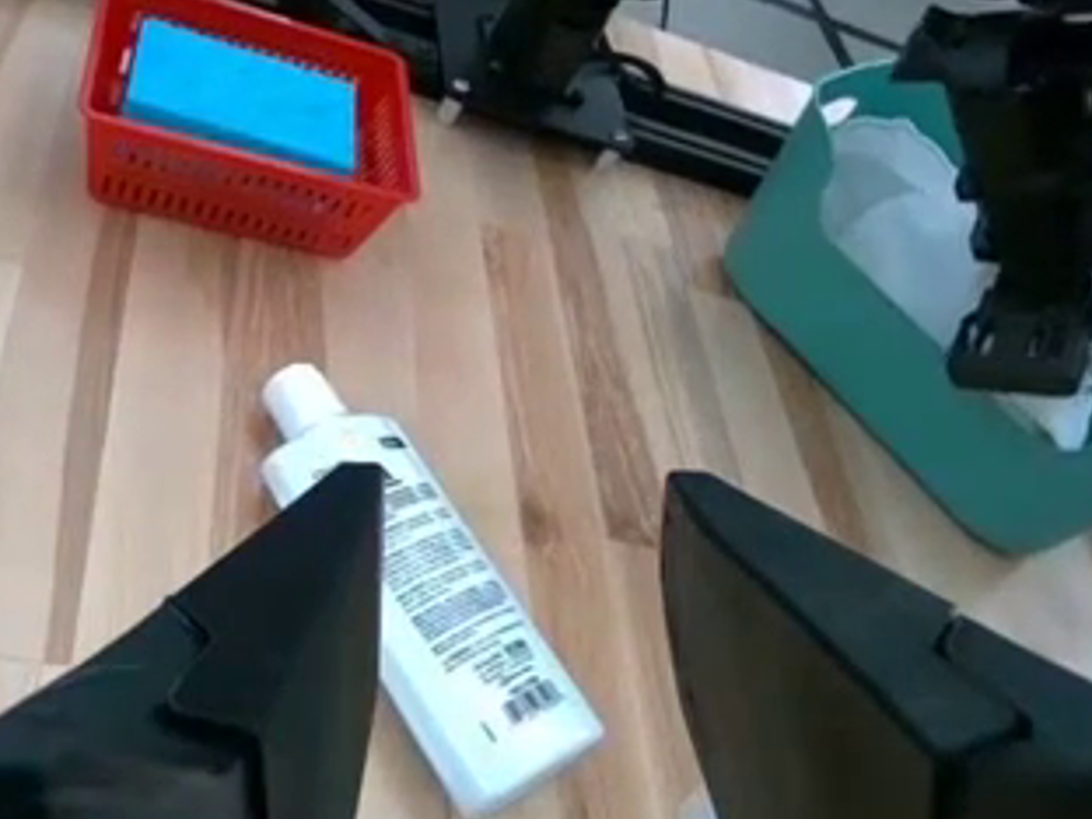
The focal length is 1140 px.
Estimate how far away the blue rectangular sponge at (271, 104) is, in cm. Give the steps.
Real size ≈ 10.2 cm
Opposite edges: (136, 66), (355, 128)
Apparent size = √((355 − 136)² + (128 − 66)²) = 228 px
Depth = focal length × real size ÷ apparent size = 1140 × 10.2 ÷ 228 = 51.0 cm
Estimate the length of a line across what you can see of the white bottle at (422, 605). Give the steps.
Real size ≈ 18.2 cm
Opposite edges: (270, 378), (540, 782)
Apparent size = √((540 − 270)² + (782 − 378)²) = 486 px
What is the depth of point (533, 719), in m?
0.387
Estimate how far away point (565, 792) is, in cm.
41.5
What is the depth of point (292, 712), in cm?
6.8
